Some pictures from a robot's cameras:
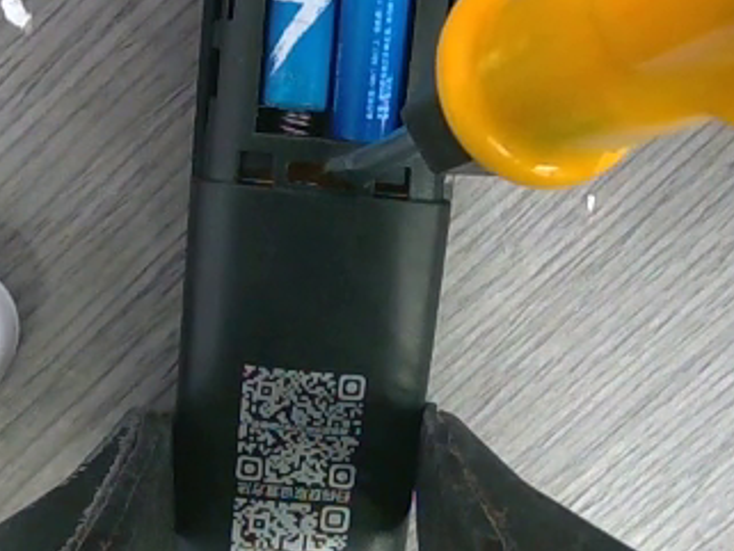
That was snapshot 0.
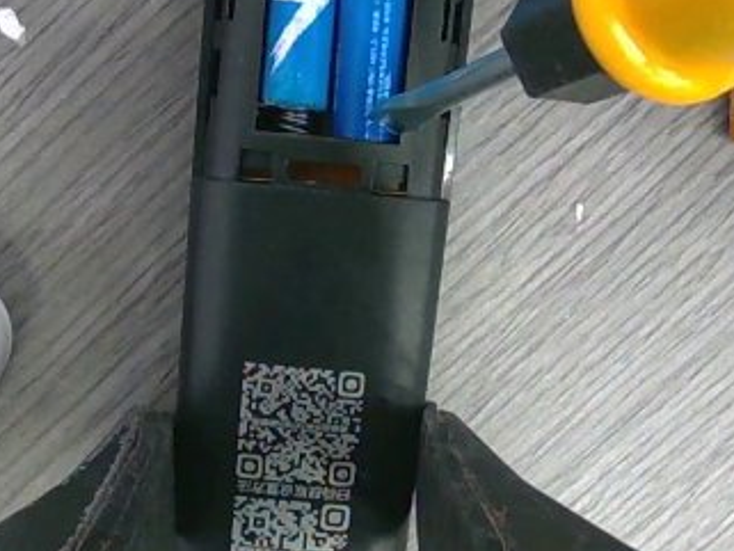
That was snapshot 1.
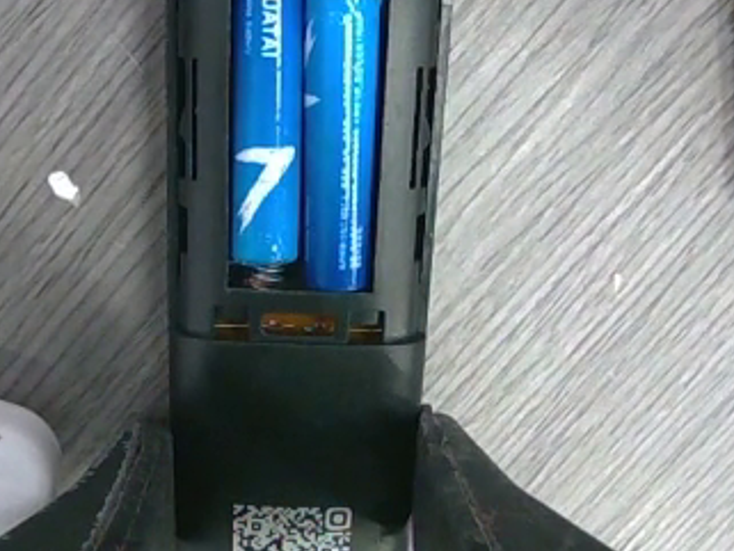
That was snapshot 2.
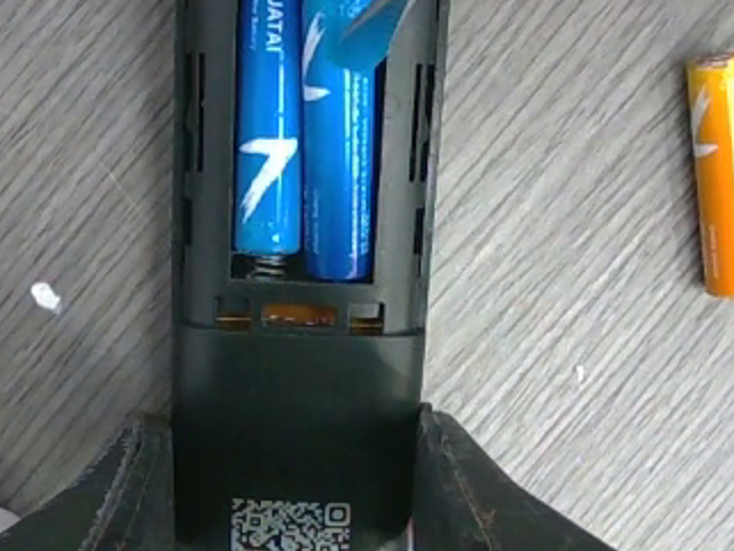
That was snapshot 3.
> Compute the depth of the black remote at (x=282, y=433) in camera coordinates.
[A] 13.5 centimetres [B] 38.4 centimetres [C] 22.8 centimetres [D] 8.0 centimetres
A
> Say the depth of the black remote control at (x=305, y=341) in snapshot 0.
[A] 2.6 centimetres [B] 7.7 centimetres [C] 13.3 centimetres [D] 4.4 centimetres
C
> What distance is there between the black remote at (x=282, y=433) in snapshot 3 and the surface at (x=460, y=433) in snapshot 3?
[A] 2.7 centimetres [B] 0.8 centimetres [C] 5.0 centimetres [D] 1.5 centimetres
A
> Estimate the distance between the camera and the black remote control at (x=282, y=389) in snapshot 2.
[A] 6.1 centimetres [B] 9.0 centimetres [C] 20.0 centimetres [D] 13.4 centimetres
D
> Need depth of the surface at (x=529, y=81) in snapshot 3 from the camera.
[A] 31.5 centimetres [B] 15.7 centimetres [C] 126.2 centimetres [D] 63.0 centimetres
B
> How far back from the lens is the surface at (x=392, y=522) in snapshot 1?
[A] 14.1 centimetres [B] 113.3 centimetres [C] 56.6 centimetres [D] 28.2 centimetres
A
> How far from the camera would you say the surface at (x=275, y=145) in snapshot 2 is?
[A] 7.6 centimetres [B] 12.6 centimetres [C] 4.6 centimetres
B
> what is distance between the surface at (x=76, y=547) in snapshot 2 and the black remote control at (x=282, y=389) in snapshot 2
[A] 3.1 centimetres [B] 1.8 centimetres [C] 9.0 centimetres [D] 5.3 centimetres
D
